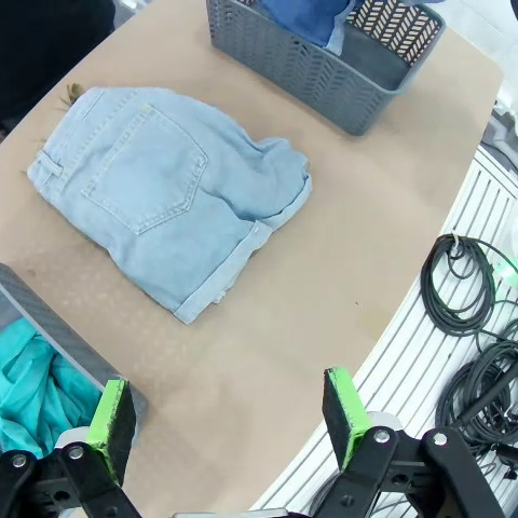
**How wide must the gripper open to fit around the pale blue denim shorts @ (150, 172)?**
207 mm

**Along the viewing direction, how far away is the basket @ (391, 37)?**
520 mm

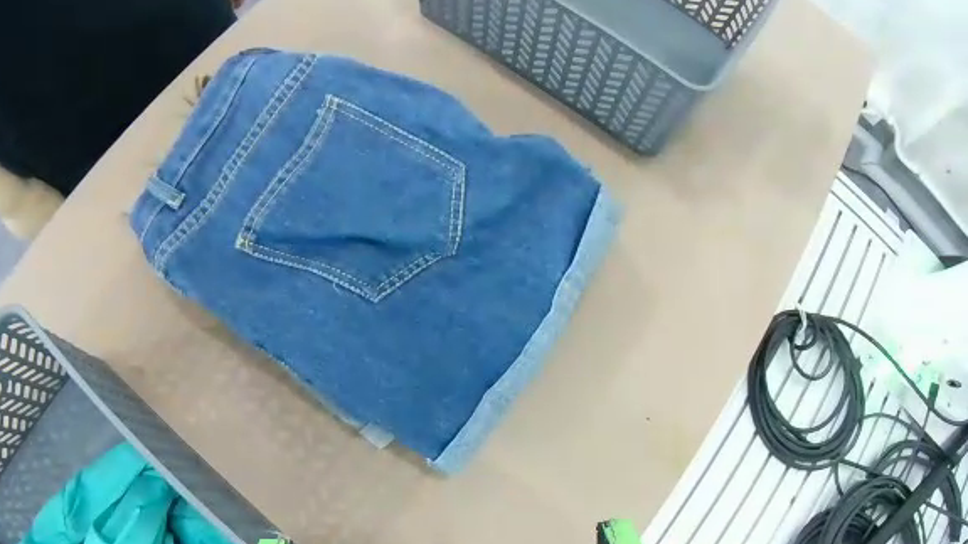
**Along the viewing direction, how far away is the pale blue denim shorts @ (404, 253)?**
402 mm

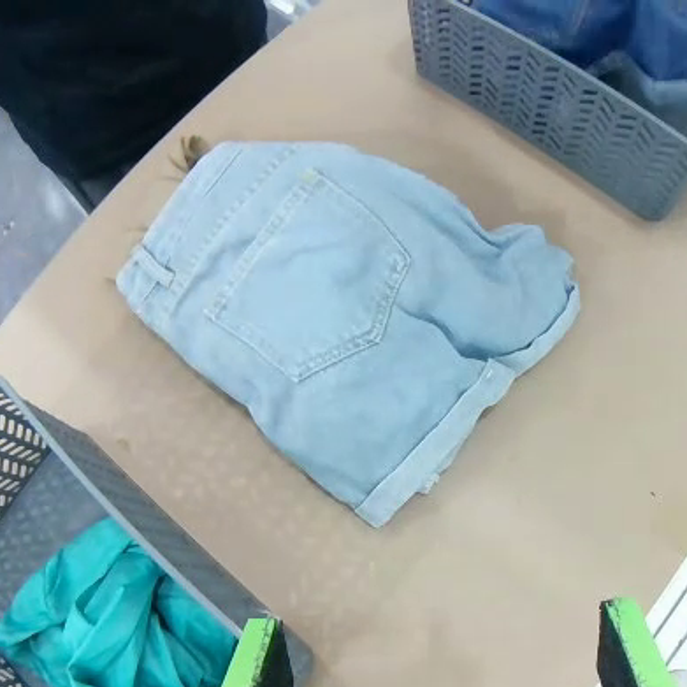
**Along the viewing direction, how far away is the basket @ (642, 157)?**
446 mm

